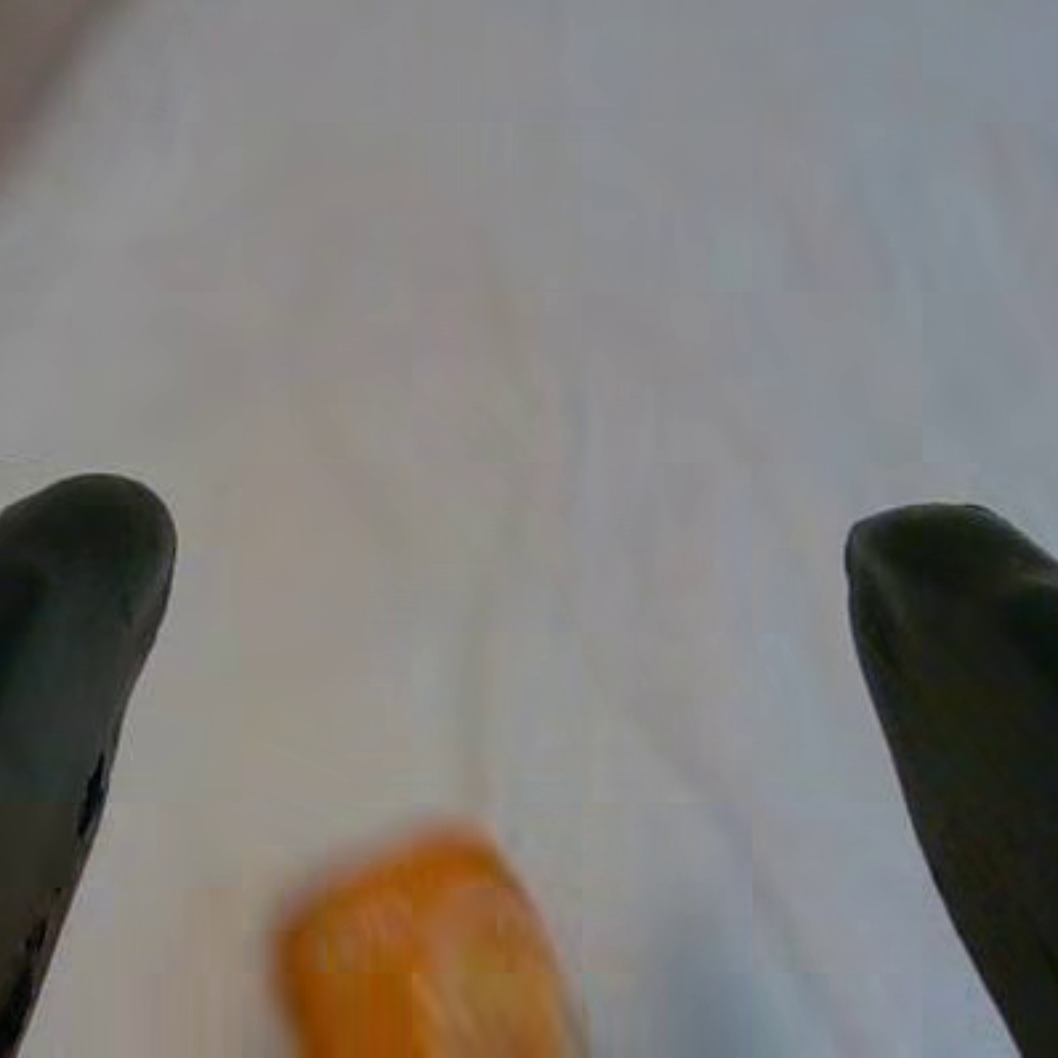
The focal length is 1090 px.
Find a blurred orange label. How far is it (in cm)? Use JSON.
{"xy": [418, 952], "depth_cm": 23.5}
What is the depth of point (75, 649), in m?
0.08
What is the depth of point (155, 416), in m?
0.38
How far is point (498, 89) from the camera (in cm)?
49.0
